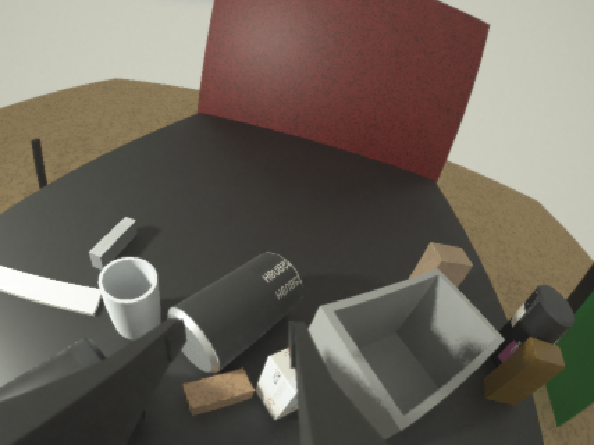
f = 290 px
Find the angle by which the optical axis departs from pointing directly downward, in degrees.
57°.
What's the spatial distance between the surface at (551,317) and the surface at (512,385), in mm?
87 mm.
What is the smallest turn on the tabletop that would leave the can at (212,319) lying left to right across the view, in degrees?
54°.
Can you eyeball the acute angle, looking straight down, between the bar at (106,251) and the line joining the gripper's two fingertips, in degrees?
80°.
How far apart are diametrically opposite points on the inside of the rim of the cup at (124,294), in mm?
47 mm.
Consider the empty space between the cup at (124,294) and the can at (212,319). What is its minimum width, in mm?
12 mm.
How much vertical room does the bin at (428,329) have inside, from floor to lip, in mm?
95 mm.
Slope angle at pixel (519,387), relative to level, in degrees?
90°.
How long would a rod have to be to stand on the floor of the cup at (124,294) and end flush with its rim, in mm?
60 mm.
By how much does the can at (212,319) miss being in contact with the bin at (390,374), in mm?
34 mm.
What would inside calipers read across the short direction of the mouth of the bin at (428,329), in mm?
86 mm.
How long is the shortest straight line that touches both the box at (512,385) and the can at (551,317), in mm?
12 mm.
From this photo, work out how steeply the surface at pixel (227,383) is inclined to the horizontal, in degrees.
0°.
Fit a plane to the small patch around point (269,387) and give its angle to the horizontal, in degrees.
90°.
